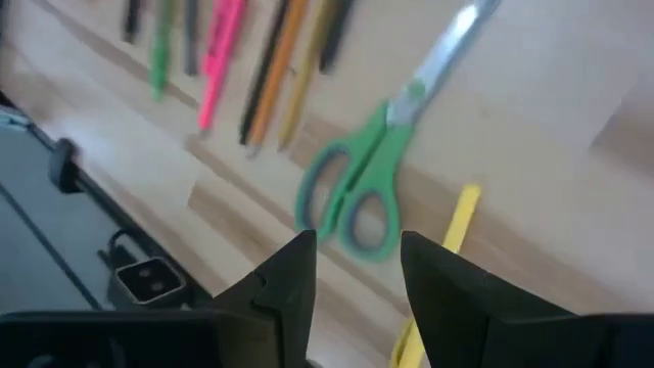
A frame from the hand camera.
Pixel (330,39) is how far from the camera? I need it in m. About 0.22 m from the camera.
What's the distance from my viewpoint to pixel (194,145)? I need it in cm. Approximately 28 cm.
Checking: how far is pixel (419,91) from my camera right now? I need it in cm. Approximately 20 cm.
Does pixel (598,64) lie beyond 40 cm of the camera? No
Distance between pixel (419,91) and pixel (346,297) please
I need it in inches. ~6 in
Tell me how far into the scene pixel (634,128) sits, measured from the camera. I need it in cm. That's 16 cm.
